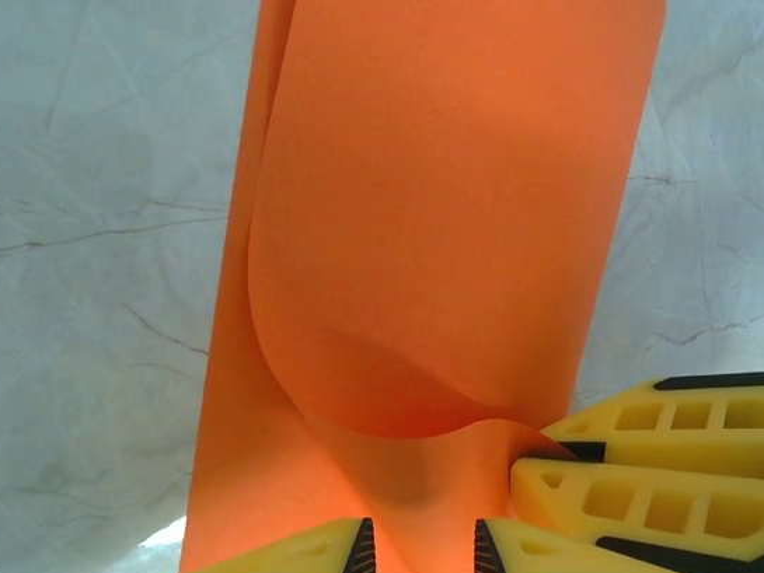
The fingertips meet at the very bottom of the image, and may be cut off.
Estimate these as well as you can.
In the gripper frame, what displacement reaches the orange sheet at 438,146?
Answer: 0.3 centimeters to the right, 5.8 centimeters up, 5.0 centimeters forward
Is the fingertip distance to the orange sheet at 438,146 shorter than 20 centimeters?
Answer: yes
